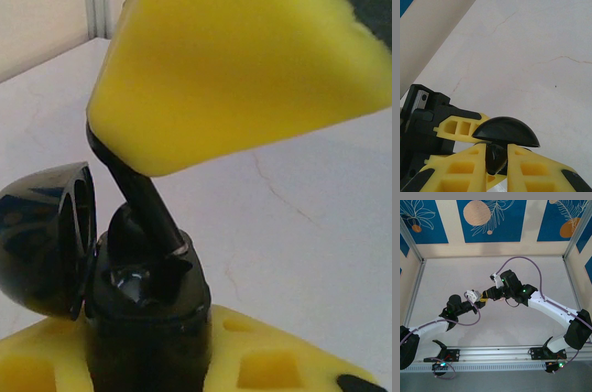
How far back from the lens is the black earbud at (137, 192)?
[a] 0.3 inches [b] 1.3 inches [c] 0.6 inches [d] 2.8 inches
[d]
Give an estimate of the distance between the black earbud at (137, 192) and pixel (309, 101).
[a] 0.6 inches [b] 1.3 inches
[b]
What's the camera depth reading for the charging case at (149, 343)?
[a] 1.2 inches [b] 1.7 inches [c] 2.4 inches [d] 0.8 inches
[c]
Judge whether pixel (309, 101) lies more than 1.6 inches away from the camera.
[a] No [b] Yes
[b]
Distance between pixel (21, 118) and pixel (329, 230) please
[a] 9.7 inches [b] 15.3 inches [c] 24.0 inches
[b]
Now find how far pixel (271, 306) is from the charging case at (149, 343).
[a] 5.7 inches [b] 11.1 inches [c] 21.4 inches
[b]
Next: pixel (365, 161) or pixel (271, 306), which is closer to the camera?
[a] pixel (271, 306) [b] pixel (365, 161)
[a]
